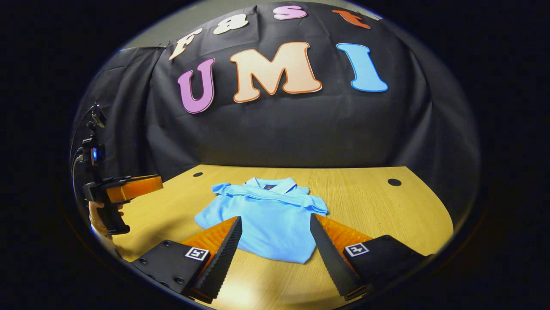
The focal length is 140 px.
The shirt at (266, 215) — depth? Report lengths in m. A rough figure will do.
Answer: 0.30 metres
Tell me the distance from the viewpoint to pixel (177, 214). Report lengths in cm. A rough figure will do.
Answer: 31 centimetres
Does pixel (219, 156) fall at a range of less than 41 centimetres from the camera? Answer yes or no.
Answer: no
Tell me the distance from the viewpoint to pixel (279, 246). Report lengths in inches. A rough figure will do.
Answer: 8 inches
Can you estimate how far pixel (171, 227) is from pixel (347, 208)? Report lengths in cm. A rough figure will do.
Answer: 47 centimetres
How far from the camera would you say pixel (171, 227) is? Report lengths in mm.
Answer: 244 millimetres
